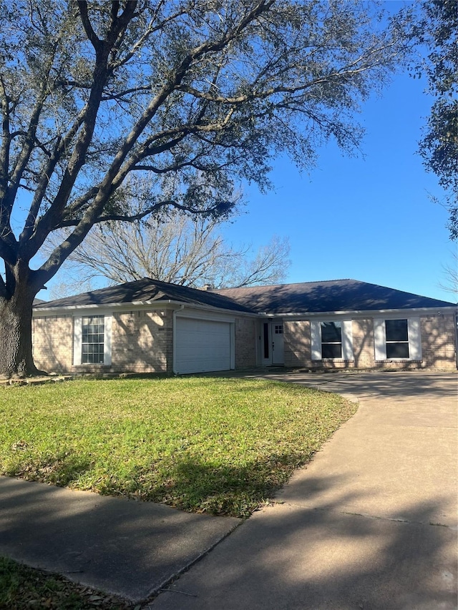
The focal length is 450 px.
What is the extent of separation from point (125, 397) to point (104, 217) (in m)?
8.07

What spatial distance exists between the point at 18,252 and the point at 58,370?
21.3 ft

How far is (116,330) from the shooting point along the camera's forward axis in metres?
16.4

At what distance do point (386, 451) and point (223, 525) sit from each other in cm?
264

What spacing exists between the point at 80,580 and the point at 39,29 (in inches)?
517

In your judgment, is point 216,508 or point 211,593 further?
point 216,508

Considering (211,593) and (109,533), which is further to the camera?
(109,533)

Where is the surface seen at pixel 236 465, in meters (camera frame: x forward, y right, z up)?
(4.77, 0.08, -1.71)

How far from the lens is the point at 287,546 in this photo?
126 inches

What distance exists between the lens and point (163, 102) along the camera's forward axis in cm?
1377

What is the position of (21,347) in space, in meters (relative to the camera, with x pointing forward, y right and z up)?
(12.84, -5.96, -1.23)

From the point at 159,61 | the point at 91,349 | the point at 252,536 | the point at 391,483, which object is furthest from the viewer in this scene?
the point at 91,349

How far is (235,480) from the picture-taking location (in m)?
4.40

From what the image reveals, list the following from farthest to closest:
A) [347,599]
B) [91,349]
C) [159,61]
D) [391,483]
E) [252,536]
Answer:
1. [91,349]
2. [159,61]
3. [391,483]
4. [252,536]
5. [347,599]

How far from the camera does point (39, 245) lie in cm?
1312

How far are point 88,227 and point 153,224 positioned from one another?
1471 centimetres

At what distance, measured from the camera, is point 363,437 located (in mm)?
6117

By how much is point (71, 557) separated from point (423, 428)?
17.2ft

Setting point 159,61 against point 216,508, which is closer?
point 216,508

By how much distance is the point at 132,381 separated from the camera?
1258cm

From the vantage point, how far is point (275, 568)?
2.93 metres

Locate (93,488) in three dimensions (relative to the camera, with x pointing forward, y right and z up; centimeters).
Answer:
(446, -135, -182)

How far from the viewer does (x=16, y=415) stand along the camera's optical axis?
748 centimetres
